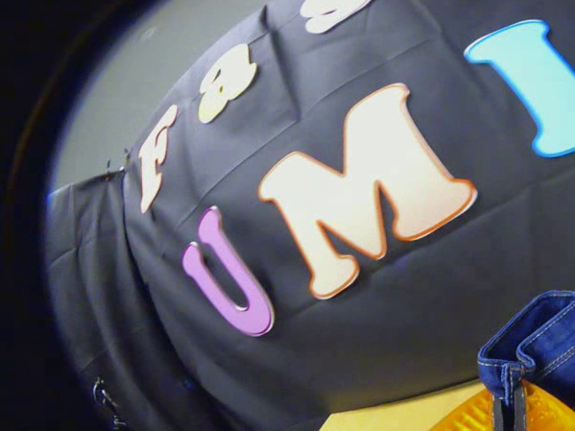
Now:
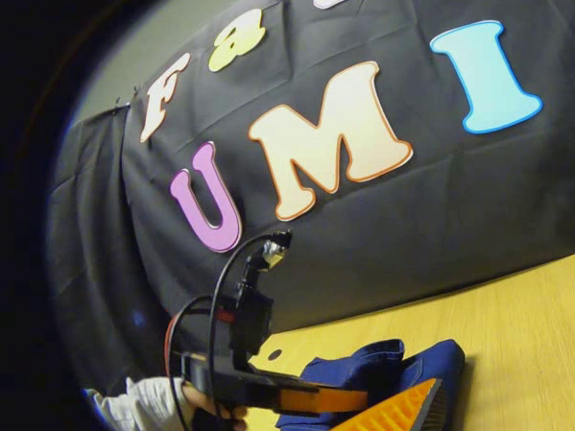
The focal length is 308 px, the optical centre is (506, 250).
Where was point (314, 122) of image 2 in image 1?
[339, 169]
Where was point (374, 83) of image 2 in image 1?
[407, 109]
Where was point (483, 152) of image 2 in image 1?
[565, 179]
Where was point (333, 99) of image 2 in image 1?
[357, 136]
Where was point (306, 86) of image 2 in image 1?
[320, 125]
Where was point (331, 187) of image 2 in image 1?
[377, 251]
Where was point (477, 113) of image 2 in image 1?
[548, 131]
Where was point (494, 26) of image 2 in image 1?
[537, 26]
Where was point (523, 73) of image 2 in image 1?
out of view
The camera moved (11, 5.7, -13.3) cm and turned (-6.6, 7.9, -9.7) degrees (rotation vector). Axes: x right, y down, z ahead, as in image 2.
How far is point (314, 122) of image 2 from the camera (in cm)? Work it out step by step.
Match in image 1: (339, 169)
Lens distortion: too large to triangulate
Depth by eye ≈ 53.9 cm
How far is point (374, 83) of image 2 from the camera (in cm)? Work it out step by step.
Match in image 1: (407, 109)
Lens distortion: too large to triangulate
Depth by eye ≈ 53.6 cm
